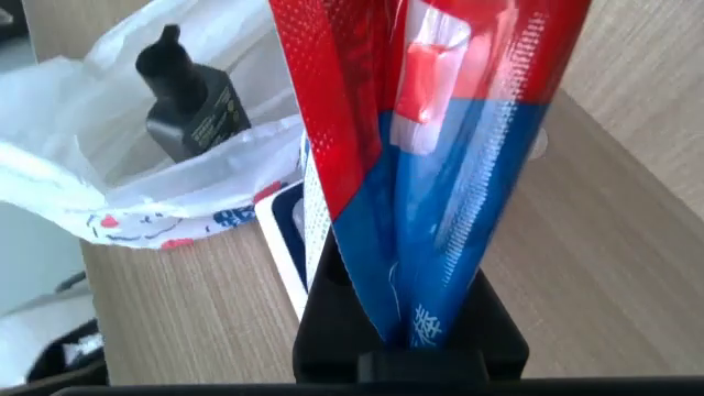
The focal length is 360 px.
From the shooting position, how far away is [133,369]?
0.825 ft

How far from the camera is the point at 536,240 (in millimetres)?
290

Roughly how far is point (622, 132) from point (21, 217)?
4.887 ft

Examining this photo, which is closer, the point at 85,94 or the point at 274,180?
the point at 274,180

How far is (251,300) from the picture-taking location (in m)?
0.27

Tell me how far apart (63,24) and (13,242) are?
1009 mm

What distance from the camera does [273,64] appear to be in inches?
13.92

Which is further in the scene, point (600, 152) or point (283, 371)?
point (600, 152)

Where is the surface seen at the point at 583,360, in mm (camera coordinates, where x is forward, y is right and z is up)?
(252, 164, -117)

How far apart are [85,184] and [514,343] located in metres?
0.24

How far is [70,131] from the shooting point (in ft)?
0.98

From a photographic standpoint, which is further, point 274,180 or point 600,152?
point 600,152

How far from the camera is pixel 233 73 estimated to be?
348 millimetres

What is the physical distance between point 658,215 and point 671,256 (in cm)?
3.5

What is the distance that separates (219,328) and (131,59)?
9.60 inches

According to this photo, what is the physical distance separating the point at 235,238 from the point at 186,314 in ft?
0.22

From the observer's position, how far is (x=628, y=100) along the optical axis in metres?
0.30

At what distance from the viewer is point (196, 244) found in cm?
29.1

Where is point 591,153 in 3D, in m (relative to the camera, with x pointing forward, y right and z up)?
(0.322, 0.216, 0.039)

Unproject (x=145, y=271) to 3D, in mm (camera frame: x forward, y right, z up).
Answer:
(282, -164, -60)

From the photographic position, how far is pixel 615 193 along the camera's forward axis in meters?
0.31
